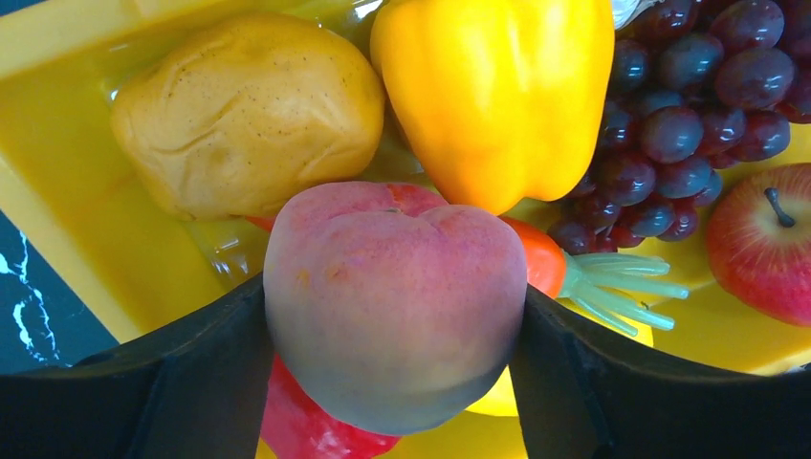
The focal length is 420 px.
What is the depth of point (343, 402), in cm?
10.3
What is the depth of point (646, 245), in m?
0.234
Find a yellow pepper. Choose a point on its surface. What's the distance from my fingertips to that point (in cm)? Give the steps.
Where the fingertips would meet: at (391, 282), depth ≈ 14.9 cm
Yellow pepper: at (493, 67), depth ≈ 11.2 cm
Ahead = object depth - fingertip depth = 11.2 - 14.9 = -3.7 cm
Right of the fingertips ≈ 2.8 cm
Down from the fingertips ≈ -6.3 cm
Total distance = √(ahead² + right² + down²) = √((-3.7)² + 2.8² + (-6.3)²) = 7.8 cm
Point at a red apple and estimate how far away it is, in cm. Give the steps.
Pixel: (758, 225)
Edges: (758, 173), (758, 309)
Size in pixels = 309 - 173 = 136 px
True size ≈ 6.7 cm
Depth = focal length × true size / size in pixels = 420 × 6.7 / 136 = 20.7 cm
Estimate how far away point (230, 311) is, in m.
0.104
